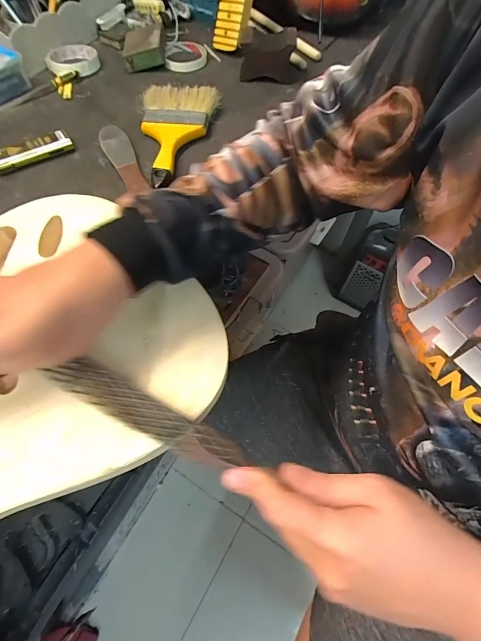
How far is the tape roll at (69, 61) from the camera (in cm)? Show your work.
Opposite edges: (45, 61), (100, 61)
Physical size across the line of sight ≈ 9.9 cm
Size in the image = 100 - 45 = 55 px
Focal length ≈ 320 px
Distance = focal length * physical size / size in the image = 320 * 9.9 / 55 = 57.6 cm
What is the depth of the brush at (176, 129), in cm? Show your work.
Opposite edges: (163, 85), (163, 186)
Physical size across the line of sight ≈ 15.0 cm
Size in the image = 186 - 85 = 101 px
Distance = focal length * physical size / size in the image = 320 * 15.0 / 101 = 47.5 cm
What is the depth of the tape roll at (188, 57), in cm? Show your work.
Opposite edges: (164, 56), (207, 56)
Physical size across the line of sight ≈ 8.1 cm
Size in the image = 207 - 164 = 43 px
Distance = focal length * physical size / size in the image = 320 * 8.1 / 43 = 60.3 cm
